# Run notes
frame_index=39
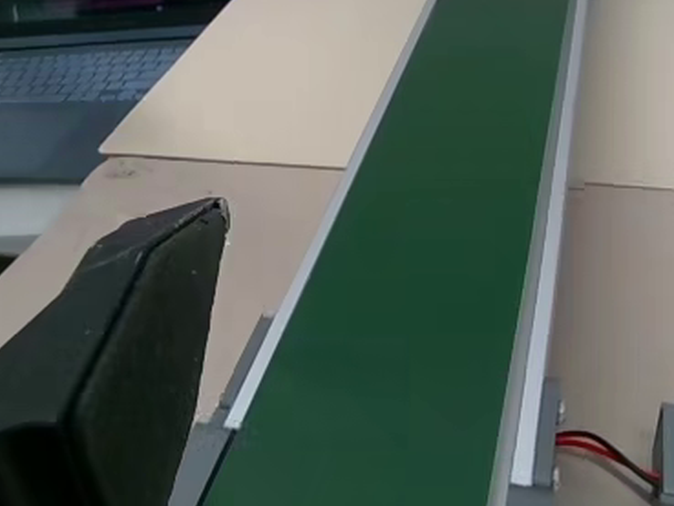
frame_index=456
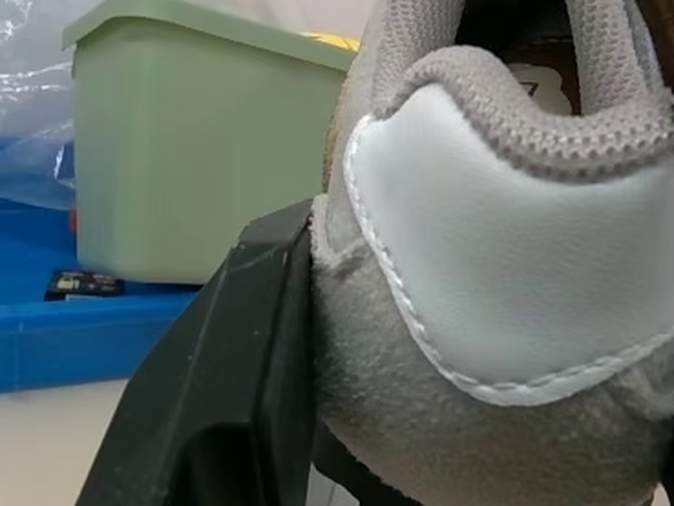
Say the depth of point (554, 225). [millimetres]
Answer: 62
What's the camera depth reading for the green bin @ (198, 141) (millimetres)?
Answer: 410
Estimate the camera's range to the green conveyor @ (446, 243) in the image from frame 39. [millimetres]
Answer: 271
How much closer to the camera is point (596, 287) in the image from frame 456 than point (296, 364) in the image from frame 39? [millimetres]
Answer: 177
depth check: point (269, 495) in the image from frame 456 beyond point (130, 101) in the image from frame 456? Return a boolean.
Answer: false
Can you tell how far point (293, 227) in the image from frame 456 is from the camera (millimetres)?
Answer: 88
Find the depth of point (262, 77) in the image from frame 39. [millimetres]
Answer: 530
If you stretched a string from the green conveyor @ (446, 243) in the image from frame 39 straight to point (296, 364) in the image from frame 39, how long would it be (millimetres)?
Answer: 74
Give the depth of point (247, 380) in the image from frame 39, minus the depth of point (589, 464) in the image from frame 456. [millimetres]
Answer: 168
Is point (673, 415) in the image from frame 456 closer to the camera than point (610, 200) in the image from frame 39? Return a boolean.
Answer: true
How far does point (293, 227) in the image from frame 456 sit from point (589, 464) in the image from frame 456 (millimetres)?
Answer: 42
